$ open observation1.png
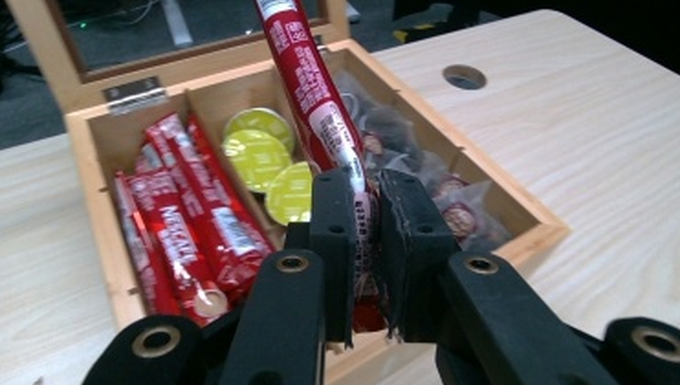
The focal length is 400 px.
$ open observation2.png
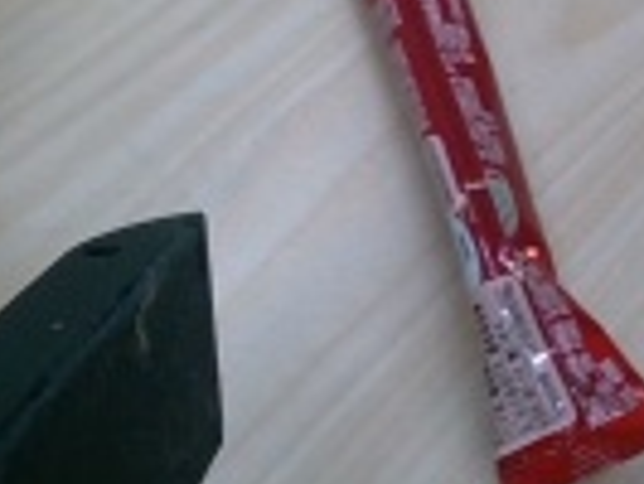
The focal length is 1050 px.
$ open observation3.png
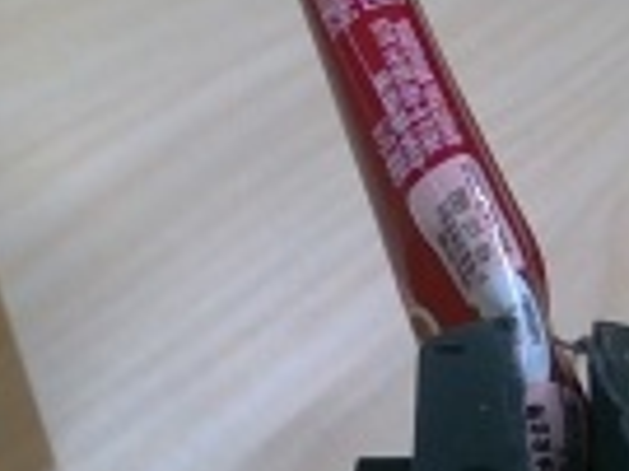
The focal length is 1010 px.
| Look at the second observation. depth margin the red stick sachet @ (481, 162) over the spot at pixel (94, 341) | 9.9cm. |
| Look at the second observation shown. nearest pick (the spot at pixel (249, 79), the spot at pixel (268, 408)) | The spot at pixel (268, 408). |
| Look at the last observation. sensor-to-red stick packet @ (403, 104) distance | 12.7cm. |
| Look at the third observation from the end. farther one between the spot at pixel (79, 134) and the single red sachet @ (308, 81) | The spot at pixel (79, 134). |
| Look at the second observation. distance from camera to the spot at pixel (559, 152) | 19.7cm. |
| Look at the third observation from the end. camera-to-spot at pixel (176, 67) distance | 27.9cm. |
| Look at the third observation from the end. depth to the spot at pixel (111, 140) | 27.0cm. |
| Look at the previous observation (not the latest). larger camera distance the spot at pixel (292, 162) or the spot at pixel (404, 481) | The spot at pixel (292, 162). |
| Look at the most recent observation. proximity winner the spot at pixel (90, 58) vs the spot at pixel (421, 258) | The spot at pixel (421, 258). |
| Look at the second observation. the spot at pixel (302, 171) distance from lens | 19.8cm. |
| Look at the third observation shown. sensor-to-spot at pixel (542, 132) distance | 27.0cm. |
